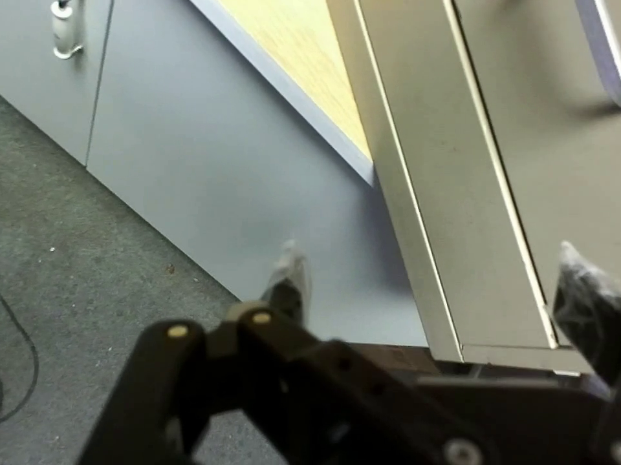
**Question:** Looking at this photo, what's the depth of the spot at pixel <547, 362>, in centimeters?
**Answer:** 30.6 centimeters

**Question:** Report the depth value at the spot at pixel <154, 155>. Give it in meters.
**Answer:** 0.728 meters

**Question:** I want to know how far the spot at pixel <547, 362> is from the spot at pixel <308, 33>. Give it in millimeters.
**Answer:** 324 millimeters

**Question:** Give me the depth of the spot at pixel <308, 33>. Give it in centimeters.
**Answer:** 41.6 centimeters

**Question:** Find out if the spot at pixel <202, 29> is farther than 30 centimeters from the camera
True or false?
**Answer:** true

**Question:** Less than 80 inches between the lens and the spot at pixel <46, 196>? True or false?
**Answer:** true

